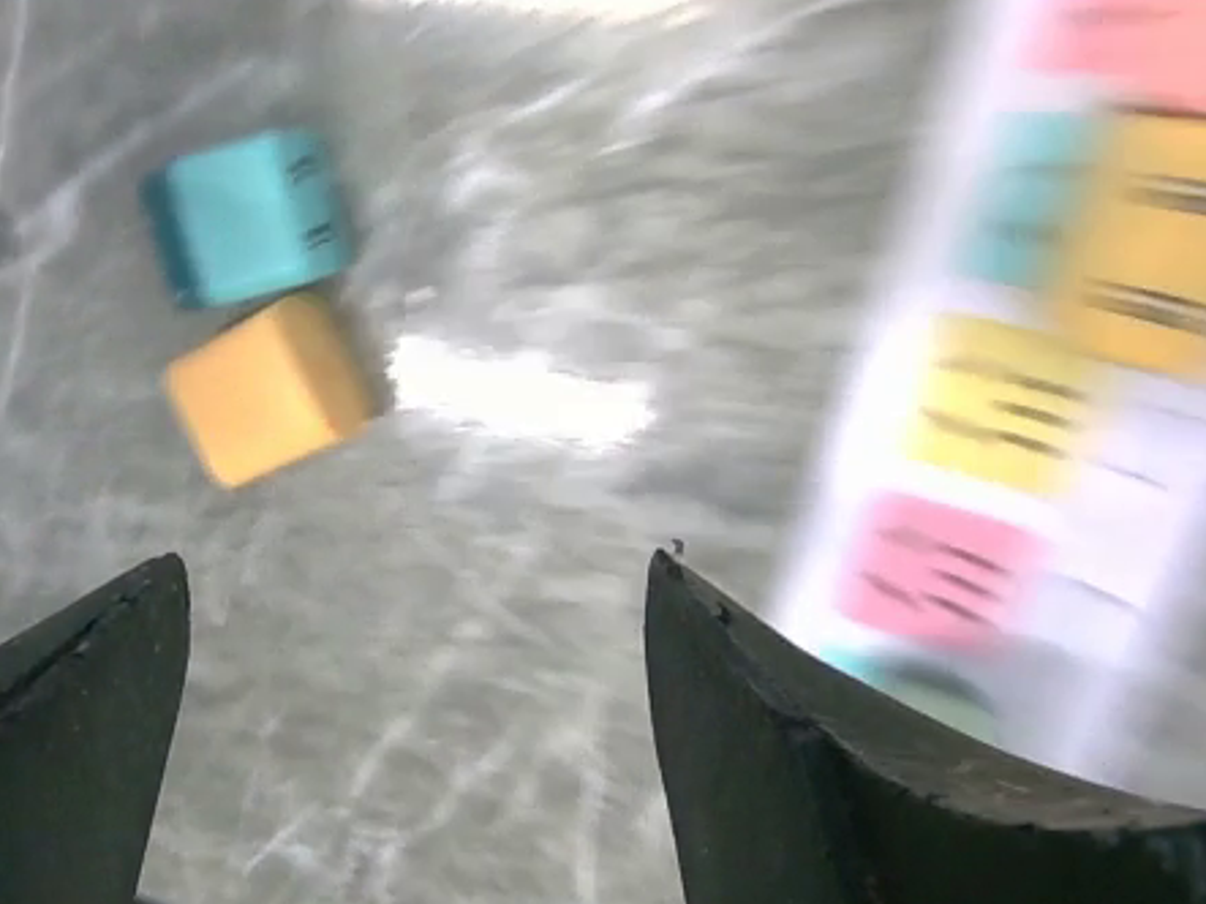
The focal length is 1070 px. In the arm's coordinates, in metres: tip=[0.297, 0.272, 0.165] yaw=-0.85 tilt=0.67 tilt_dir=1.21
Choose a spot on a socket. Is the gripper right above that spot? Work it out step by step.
Socket: at (1150, 439)
Where the gripper would land: (637, 369)
Gap right in the image ≈ 0.113 m
Gap up in the image ≈ -0.001 m
Image right, in the arm's axes = (cos(yaw), sin(yaw)) = (cos(-0.85), sin(-0.85)) = (0.660, -0.751)
Image up, in the arm's axes = (-sin(yaw), cos(yaw)) = (0.751, 0.660)
Move = gap right × image right + gap up × image up = 0.113 × (0.660, -0.751) + (-0.001) × (0.751, 0.660) = (0.074, -0.086) m
New position = tip + move = (0.297, 0.272) + (0.074, -0.086) = (0.371, 0.186) m
Length of the move = √(0.074² + (-0.086)²) = 0.113 m
Lined up (within 0.02 m)? 0.113 ≥ 0.02, so no
